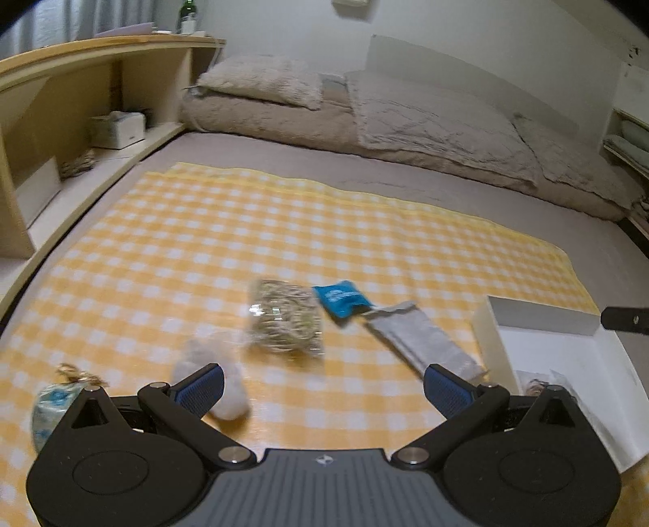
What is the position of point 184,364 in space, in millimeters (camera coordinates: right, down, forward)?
(-115, 57, 227)

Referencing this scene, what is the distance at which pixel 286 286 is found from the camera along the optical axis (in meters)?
0.33

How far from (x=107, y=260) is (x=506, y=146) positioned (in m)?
1.16

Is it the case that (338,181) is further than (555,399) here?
Yes

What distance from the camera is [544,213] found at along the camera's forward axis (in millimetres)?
799

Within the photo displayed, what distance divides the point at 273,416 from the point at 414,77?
4.182ft

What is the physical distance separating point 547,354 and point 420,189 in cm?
50.0

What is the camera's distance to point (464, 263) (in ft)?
1.61

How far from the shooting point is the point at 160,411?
2.95 inches

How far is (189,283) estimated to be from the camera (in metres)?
0.34

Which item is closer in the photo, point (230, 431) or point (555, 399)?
point (555, 399)

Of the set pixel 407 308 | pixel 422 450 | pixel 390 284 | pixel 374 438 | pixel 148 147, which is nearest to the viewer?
pixel 422 450

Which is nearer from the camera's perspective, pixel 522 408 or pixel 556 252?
pixel 522 408

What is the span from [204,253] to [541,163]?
3.974ft

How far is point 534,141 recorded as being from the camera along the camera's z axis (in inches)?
35.73

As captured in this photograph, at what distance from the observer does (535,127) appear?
935 millimetres

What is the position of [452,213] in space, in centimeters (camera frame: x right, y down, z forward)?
(28.8, -18.5, 61.6)

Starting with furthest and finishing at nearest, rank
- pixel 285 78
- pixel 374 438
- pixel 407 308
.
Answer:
pixel 285 78 > pixel 407 308 > pixel 374 438

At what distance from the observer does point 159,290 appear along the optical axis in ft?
1.05

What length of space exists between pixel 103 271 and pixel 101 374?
0.15 metres

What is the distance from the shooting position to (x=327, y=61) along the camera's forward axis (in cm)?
91.0

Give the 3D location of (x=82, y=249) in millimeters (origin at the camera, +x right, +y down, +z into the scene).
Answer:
(-346, -68, 328)

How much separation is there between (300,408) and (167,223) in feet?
1.12
